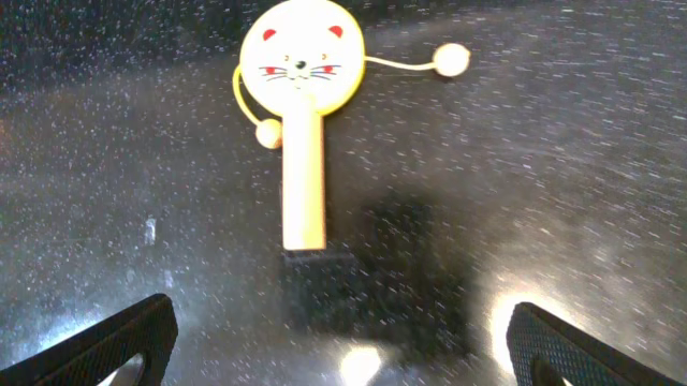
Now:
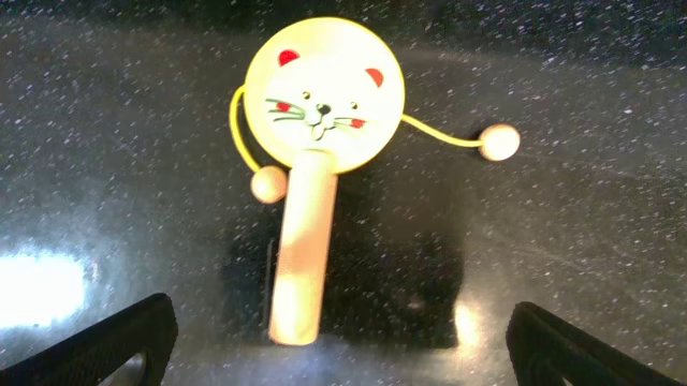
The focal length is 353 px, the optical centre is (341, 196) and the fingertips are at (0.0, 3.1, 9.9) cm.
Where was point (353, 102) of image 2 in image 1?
[323, 54]
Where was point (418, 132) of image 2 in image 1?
[383, 70]
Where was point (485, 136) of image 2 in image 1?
[436, 55]
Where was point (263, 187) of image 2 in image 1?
[266, 136]
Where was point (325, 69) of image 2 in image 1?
[297, 35]
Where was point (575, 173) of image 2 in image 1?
[531, 73]
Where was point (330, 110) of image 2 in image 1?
[305, 64]
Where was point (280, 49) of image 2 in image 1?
[262, 31]
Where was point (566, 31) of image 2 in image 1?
out of view
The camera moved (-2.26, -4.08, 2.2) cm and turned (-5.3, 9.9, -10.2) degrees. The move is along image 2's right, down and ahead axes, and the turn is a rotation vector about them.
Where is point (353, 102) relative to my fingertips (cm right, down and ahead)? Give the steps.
In image 1: (323, 54)
Lens distortion: small
With the camera's turn undone = (323, 54) rotated by (5.3, -9.9, 10.2) degrees = (289, 5)
Parallax in y = 5 - 102 = -97 px
Pixels from centre = 5 - 196 = -191 px
Depth = (focal length * move down - pixels from centre * move ahead) / parallax = (353 * (-4.08) - (-191) * 2.2) / (-97) = (-1440.24 - (-420.2)) / (-97) = -1020.04 / (-97) = 10.5 cm
Right of the camera = (x - centre x) * depth / focal length = (353 - 341) * 10.5 / 353 = 0.4 cm
Down from the camera = (y - centre y) * depth / focal length = (102 - 196) * 10.5 / 353 = -2.8 cm
Offset = (right, down, depth) - fingertips = (0.4, -2.8, 10.5) - (0.0, 3.1, 9.9) = (0.4, -5.9, 0.6) cm
Would the fingertips close on that exact spot? no
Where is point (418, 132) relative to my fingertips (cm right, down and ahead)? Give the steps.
In image 1: (383, 70)
Lens distortion: small
With the camera's turn undone = (383, 70) rotated by (5.3, -9.9, 10.2) degrees = (348, 38)
Parallax in y = 38 - 132 = -94 px
Pixels from centre = 38 - 196 = -158 px
Depth = (focal length * move down - pixels from centre * move ahead) / parallax = (353 * (-4.08) - (-158) * 2.2) / (-94) = (-1440.24 - (-347.6)) / (-94) = -1092.64 / (-94) = 11.6 cm
Right of the camera = (x - centre x) * depth / focal length = (418 - 341) * 11.6 / 353 = 2.5 cm
Down from the camera = (y - centre y) * depth / focal length = (132 - 196) * 11.6 / 353 = -2.1 cm
Offset = (right, down, depth) - fingertips = (2.5, -2.1, 11.6) - (0.0, 3.1, 9.9) = (2.5, -5.2, 1.7) cm
Would the fingertips close on that exact spot? no
